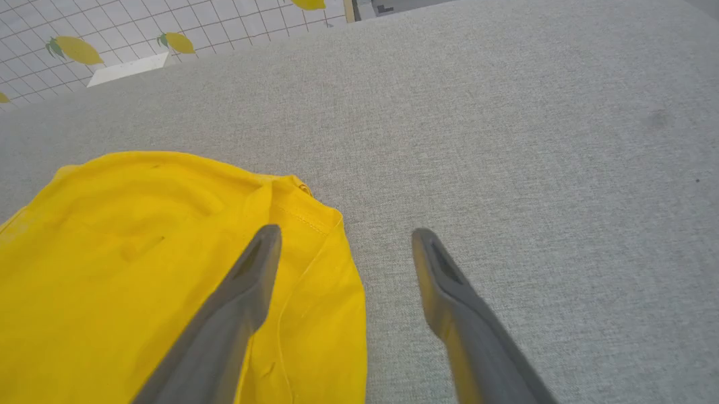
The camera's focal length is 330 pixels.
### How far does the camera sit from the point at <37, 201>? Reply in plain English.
The depth of the point at <37, 201> is 213 mm.

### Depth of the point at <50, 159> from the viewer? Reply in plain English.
Measured from the camera, the point at <50, 159> is 271 mm away.

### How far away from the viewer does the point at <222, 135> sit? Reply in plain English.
From the lens, the point at <222, 135> is about 256 mm away.

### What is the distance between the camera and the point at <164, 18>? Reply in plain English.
The camera is separated from the point at <164, 18> by 745 mm.

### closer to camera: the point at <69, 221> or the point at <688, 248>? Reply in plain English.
Between the point at <69, 221> and the point at <688, 248>, the lens is nearest to the point at <688, 248>.

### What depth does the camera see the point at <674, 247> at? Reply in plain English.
From where the picture was taken, the point at <674, 247> is about 178 mm away.

